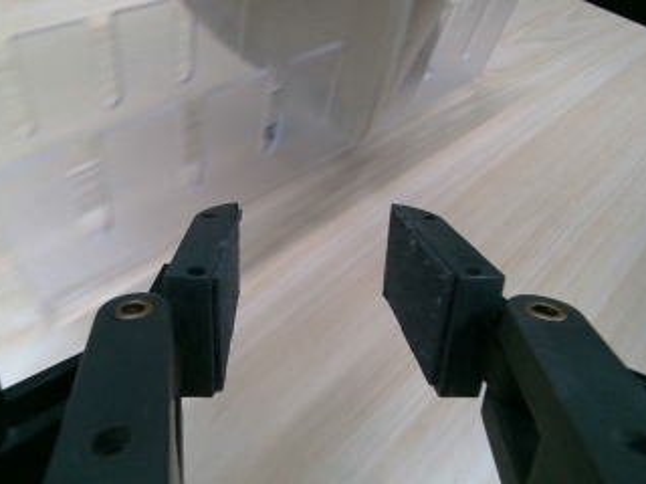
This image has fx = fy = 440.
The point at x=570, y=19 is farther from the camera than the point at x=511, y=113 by 4.6 inches.
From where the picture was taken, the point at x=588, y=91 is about 13.1 inches away.
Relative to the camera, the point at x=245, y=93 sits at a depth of 6.4 inches.
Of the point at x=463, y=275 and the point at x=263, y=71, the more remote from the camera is the point at x=263, y=71.
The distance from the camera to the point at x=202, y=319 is 3.1 inches.
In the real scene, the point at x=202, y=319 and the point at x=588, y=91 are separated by 13.9 inches, point to point.
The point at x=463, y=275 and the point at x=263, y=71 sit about 4.7 inches from each other.
